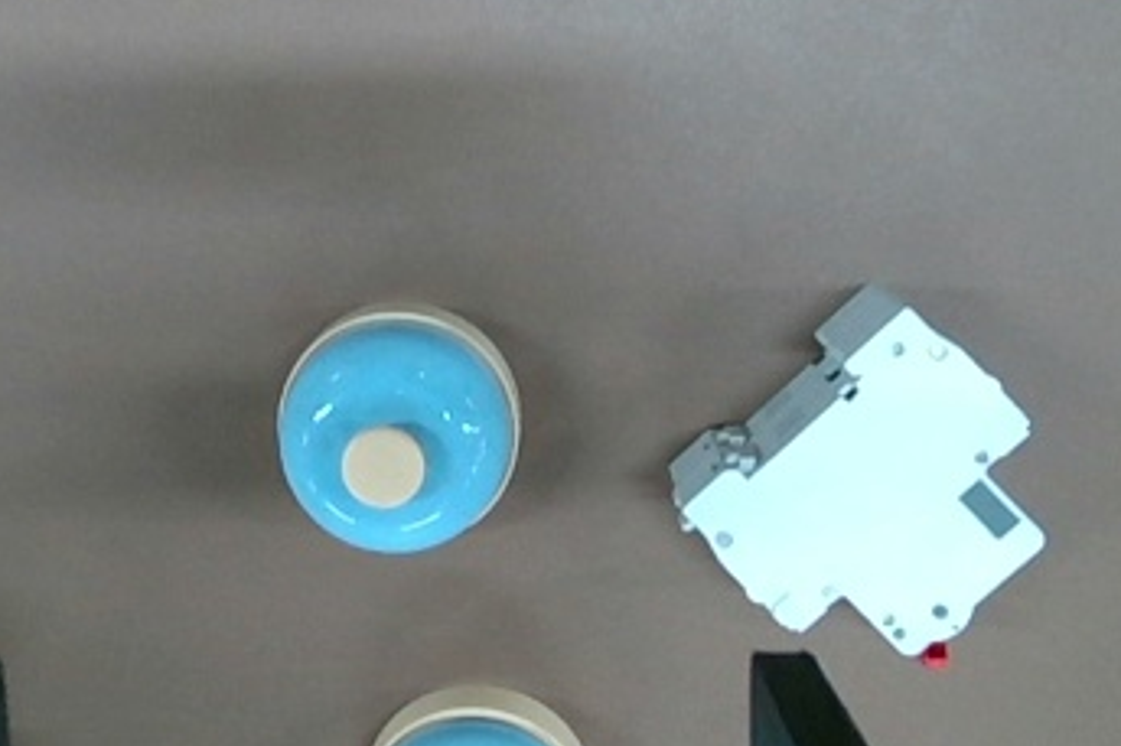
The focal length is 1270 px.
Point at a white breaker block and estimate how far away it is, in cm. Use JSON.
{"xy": [855, 490], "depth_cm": 30.0}
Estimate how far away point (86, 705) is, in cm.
35.7
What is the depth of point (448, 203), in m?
0.33
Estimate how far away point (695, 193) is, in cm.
32.8
